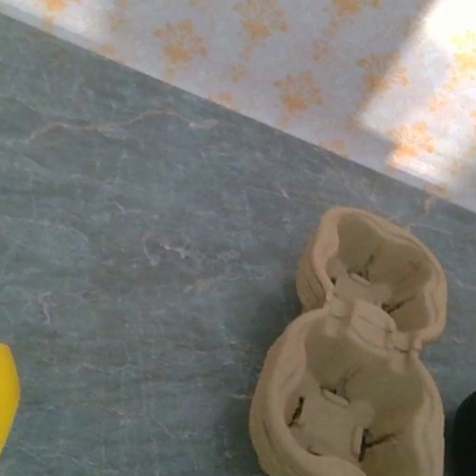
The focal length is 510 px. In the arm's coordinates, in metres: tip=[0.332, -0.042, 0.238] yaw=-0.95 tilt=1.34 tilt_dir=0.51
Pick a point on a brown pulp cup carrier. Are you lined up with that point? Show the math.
Brown pulp cup carrier: pixel (346, 409)
Going straight down, the gripper lands: below the picture
Offset right in the picture ~ 0.142 m
Offset up in the picture ~ 0.104 m
Picture right, in the arm's axes = (cos(yaw), sin(yaw)) = (cos(-0.95), sin(-0.95)) = (0.582, -0.813)
Picture up, in the arm's axes = (-sin(yaw), cos(yaw)) = (0.813, 0.582)
Move = offset right * picture right + offset up * picture up = 0.142 * (0.582, -0.813) + 0.104 * (0.813, 0.582) = (0.167, -0.055) m
Target = tip + move = (0.332, -0.042) + (0.167, -0.055) = (0.499, -0.097) m
Distance to move = sqrt(0.167**2 + (-0.055)**2) = 0.176 m
Lined up (within 0.02 m)? 0.176 >= 0.02, so no
